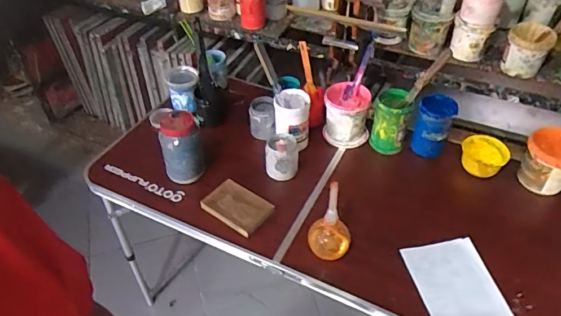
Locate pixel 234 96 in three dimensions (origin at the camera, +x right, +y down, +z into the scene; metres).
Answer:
(-0.150, -0.202, 1.424)

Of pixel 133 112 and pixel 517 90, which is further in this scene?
pixel 133 112

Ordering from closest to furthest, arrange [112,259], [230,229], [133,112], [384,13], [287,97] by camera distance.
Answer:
1. [230,229]
2. [287,97]
3. [384,13]
4. [112,259]
5. [133,112]

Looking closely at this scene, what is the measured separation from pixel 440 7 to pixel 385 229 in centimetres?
68.3

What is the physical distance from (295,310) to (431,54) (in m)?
0.991

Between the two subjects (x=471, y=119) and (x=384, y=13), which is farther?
(x=471, y=119)

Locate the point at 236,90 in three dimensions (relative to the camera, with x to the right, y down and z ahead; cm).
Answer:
(-14.6, -22.5, 144.2)

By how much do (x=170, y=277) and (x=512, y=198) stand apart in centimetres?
118.9

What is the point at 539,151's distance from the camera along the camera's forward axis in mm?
1052

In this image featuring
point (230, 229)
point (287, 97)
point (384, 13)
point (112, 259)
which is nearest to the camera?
point (230, 229)

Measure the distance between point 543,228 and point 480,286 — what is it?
0.783 ft

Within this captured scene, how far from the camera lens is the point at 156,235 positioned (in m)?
1.670

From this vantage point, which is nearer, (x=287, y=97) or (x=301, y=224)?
(x=301, y=224)

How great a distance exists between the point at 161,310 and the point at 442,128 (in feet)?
3.822

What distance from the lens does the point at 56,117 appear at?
6.910 feet

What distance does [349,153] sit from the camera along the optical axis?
121.6 centimetres

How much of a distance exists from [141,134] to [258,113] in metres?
0.350

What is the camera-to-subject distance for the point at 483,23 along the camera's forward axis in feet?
4.223

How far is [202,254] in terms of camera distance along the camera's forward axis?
167.1 centimetres

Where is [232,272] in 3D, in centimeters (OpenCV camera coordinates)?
(-18.3, 43.5, 165.2)

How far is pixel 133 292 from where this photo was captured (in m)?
1.664

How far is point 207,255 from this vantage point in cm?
167.2

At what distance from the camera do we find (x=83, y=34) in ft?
5.746
